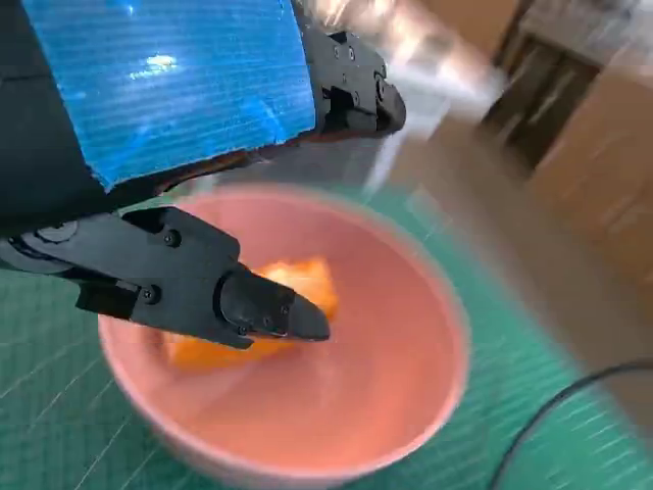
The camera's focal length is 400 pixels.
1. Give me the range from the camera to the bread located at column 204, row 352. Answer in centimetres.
21.7 cm.
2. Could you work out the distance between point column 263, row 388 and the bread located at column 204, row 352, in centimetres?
4.9 cm.
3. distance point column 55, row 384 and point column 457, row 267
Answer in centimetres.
37.9 cm.
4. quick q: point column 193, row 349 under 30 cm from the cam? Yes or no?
Yes.
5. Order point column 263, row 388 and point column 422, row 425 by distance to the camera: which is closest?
Point column 422, row 425.
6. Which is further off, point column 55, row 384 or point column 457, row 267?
Point column 457, row 267.
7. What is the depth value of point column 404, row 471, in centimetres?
25.5 cm.
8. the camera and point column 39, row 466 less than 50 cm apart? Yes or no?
Yes.
